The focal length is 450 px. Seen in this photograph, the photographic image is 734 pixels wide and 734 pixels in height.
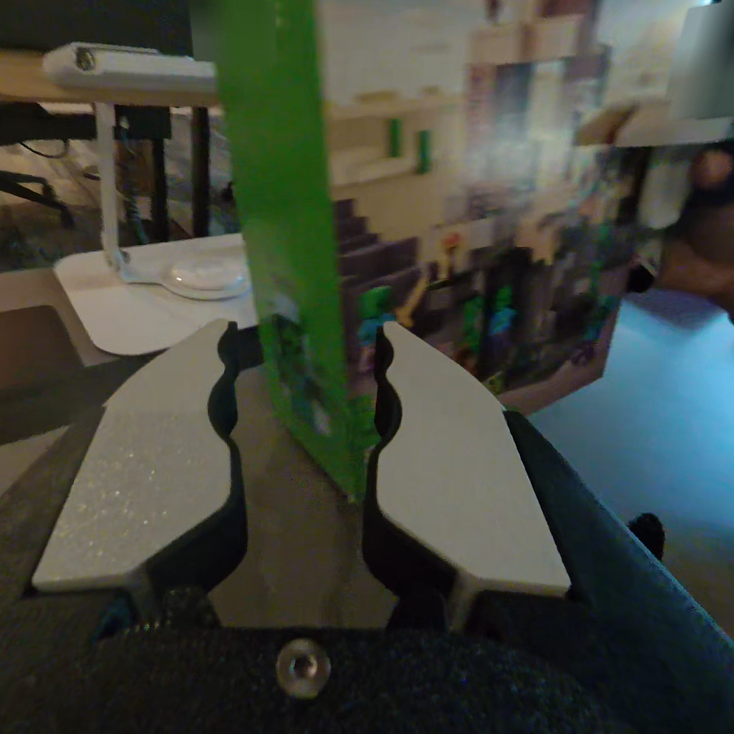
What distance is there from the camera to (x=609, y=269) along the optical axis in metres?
0.250

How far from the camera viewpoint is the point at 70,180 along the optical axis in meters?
2.295

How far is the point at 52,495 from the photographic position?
67 millimetres

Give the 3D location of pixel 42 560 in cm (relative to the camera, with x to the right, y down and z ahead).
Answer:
(-4.6, 2.7, 5.8)

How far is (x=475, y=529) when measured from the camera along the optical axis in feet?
0.237

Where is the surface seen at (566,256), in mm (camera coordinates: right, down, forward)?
(91, -52, 225)

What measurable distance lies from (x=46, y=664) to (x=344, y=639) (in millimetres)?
35

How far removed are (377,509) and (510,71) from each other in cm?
16.4

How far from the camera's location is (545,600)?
2.54 inches

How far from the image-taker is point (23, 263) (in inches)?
62.19

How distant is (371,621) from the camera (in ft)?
0.656

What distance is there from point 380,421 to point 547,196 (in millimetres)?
147

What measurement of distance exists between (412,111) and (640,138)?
0.116m

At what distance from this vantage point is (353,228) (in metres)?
0.148

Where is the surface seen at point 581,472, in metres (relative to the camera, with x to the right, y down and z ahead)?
(0.131, 0.065, 0.303)

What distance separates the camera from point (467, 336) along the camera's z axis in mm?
205
